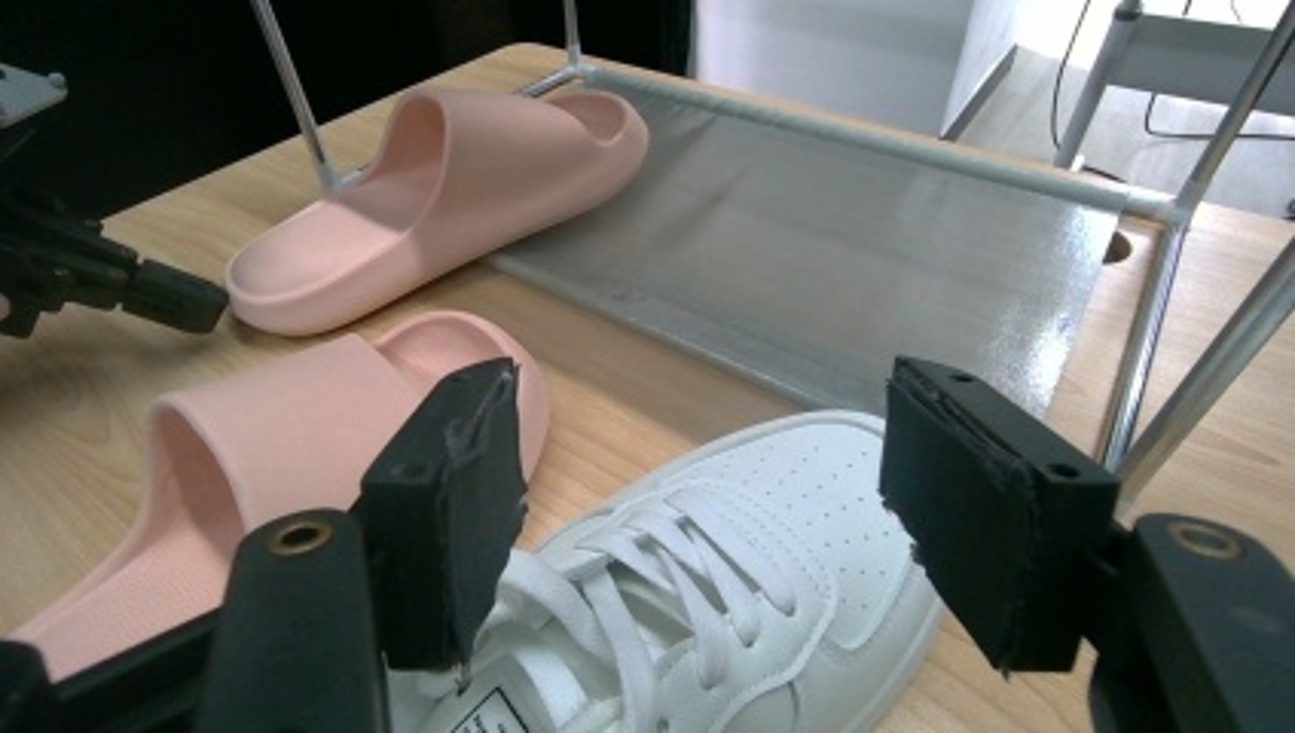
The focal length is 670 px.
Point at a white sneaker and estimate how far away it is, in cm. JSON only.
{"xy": [725, 606], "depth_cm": 15.9}
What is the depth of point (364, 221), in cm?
38.9
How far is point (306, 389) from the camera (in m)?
0.23
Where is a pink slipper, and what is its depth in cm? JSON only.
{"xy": [496, 160], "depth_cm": 35.3}
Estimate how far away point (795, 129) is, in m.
0.50
